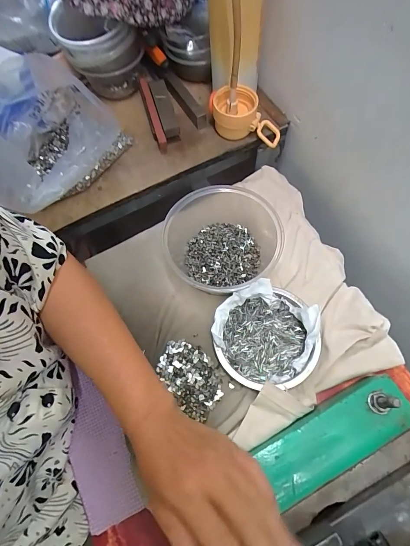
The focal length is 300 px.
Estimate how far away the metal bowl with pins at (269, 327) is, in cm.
35.4
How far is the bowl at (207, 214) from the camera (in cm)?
38.6
